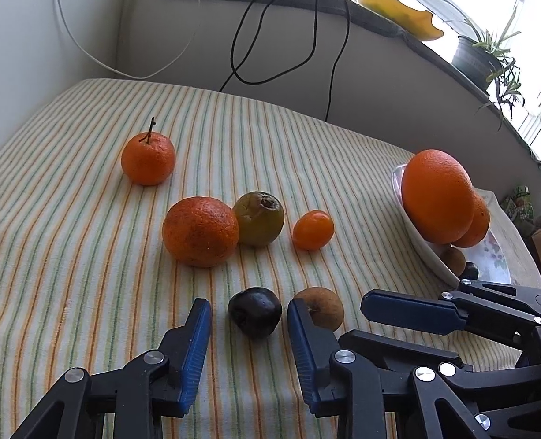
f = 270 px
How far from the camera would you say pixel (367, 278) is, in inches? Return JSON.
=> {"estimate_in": 6.9}
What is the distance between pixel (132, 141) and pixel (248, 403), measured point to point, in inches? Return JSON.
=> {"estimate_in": 6.5}
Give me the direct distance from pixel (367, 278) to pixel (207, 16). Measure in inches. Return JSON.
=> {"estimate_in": 16.9}
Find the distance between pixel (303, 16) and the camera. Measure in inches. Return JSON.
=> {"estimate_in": 13.5}
